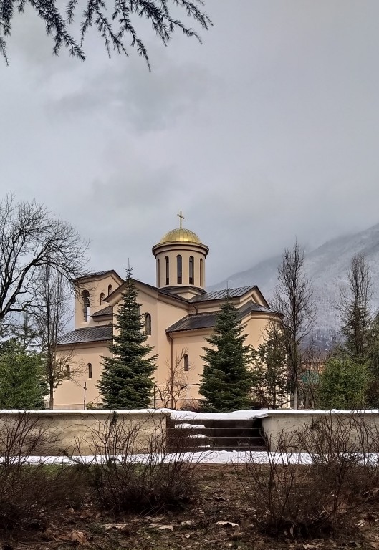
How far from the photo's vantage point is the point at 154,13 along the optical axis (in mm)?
4027

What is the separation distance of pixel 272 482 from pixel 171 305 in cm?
2916

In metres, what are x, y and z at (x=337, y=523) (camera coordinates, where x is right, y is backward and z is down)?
(1.15, -4.05, 1.94)

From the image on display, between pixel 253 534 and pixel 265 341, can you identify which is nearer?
pixel 253 534

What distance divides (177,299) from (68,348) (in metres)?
8.55

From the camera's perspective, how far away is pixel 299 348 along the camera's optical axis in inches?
987

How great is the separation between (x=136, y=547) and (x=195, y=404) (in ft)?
73.7

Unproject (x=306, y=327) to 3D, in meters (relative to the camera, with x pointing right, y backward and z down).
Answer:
(5.02, -22.39, 2.26)

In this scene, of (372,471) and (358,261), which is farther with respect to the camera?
(358,261)

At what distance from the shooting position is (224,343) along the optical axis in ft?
67.6

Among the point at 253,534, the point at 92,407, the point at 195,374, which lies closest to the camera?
the point at 253,534

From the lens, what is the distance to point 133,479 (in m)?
4.69

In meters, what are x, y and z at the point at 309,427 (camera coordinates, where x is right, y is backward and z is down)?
(1.37, -5.97, 1.75)

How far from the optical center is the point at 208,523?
4.36m

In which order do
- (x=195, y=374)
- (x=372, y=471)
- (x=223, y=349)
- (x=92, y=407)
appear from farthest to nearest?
(x=195, y=374), (x=92, y=407), (x=223, y=349), (x=372, y=471)

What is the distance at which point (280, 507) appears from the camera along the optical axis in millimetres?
3951

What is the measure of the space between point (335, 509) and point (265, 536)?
0.58 metres

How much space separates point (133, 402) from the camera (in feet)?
65.4

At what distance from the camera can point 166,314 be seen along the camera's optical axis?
107ft

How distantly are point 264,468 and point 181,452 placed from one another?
0.99 metres

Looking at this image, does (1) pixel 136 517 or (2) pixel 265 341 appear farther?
(2) pixel 265 341

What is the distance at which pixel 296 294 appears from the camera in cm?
2105

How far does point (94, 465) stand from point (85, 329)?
33.8m
